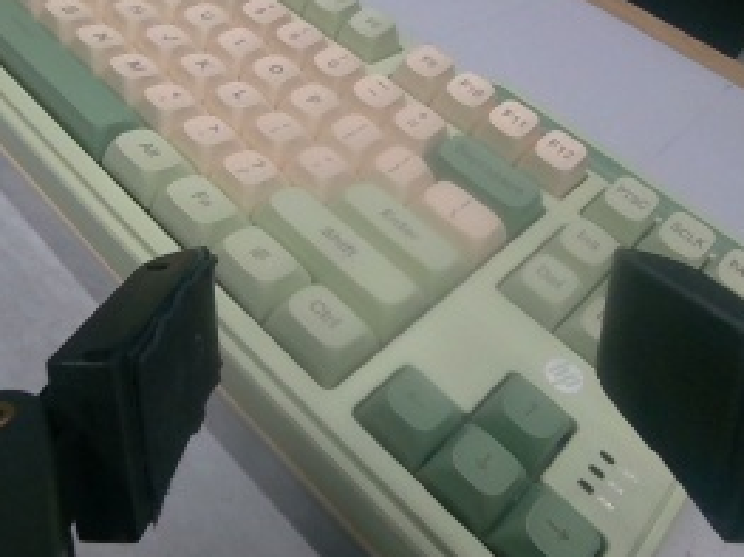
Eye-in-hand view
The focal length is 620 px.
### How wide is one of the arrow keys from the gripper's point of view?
0.017 metres

